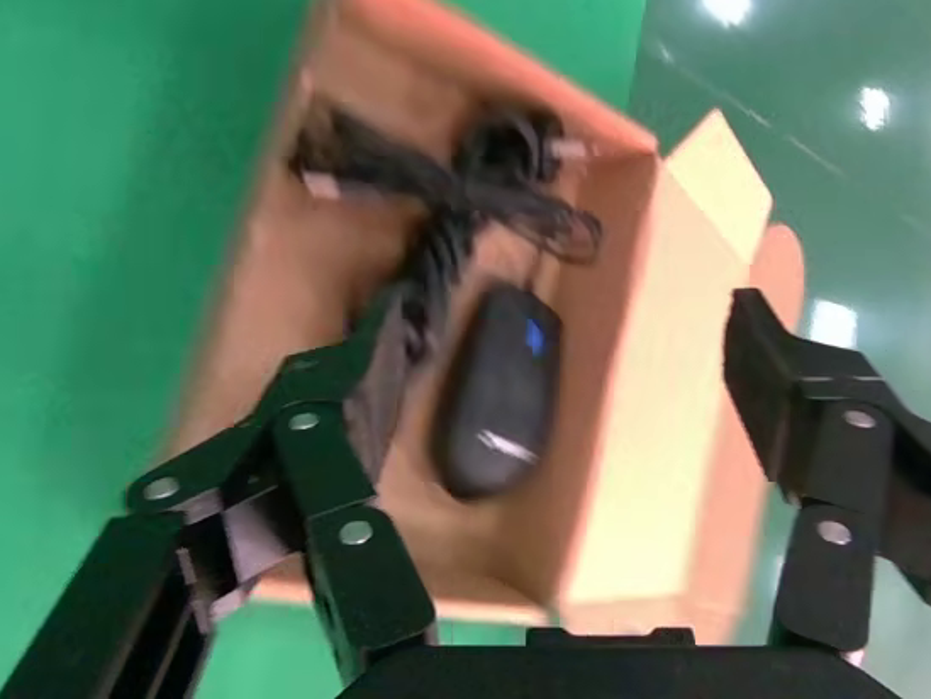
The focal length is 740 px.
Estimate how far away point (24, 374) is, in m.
0.265
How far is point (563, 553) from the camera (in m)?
0.359
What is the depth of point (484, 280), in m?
0.375
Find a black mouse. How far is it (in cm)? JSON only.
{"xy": [496, 391], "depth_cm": 36.4}
